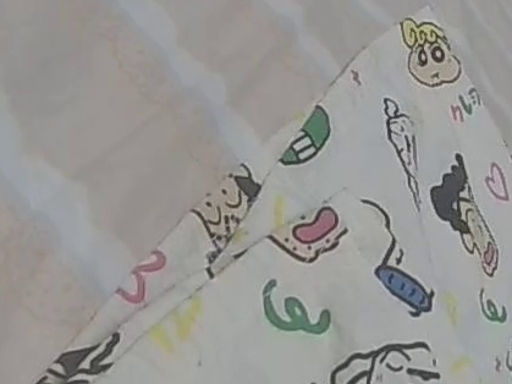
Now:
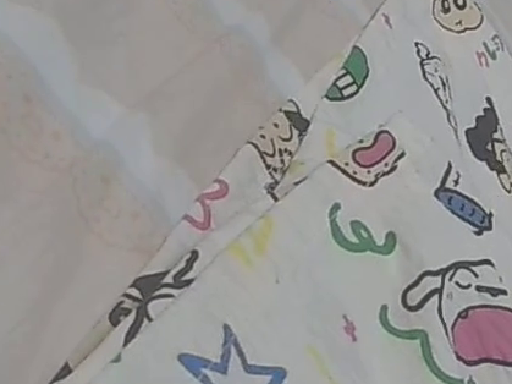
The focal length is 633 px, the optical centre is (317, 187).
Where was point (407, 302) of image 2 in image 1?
[335, 382]
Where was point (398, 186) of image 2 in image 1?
[338, 263]
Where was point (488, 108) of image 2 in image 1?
[457, 165]
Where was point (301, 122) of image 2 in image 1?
[251, 187]
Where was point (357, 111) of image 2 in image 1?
[311, 176]
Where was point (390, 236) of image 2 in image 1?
[324, 315]
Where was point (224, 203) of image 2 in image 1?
[160, 275]
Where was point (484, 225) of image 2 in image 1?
[423, 305]
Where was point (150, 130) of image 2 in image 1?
[91, 200]
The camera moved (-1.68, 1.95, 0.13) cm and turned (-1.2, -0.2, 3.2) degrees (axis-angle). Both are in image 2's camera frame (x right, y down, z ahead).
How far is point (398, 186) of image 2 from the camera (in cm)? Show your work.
In image 1: (338, 263)
Lens distortion: small
Corrected for the turn = (338, 263) rotated by (1.2, 0.2, -3.2) degrees = (344, 248)
Shift in y = 248 - 186 = 62 px
Pixels from centre = 248 - 187 = 61 px
Depth = (focal length * move down - pixels from centre * move ahead) / shift = (633 * 1.95 - 61 * 0.13) / 62 = (1234.35 - 7.93) / 62 = 1226.42 / 62 = 19.8 cm
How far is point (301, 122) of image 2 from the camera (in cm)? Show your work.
In image 1: (251, 187)
Lens distortion: small
Corrected for the turn = (251, 187) rotated by (1.2, 0.2, -3.2) degrees = (253, 177)
Shift in y = 177 - 122 = 55 px
Pixels from centre = 177 - 187 = -10 px
Depth = (focal length * move down - pixels from centre * move ahead) / shift = (633 * 1.95 - (-10) * 0.13) / 55 = (1234.35 - (-1.3)) / 55 = 1235.65 / 55 = 22.5 cm
